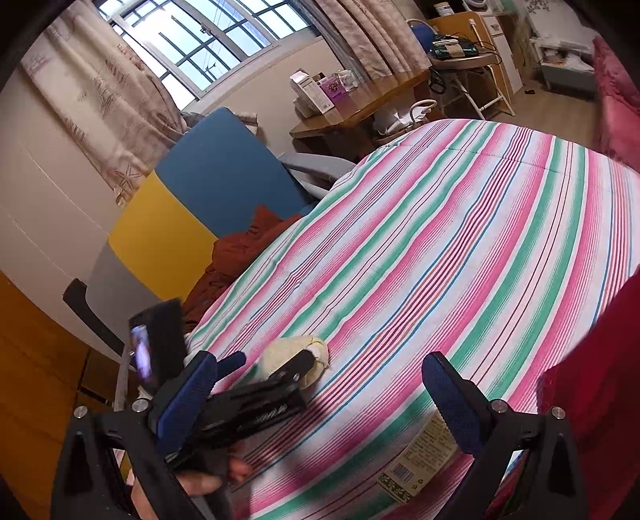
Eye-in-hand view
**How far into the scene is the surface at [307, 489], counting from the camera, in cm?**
17.3 centimetres

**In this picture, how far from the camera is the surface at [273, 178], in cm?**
89.0 centimetres

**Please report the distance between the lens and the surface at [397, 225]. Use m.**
0.309 metres

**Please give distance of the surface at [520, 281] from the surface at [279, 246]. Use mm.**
375 millimetres

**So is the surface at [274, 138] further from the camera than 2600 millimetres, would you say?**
no

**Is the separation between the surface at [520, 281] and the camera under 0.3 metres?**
yes

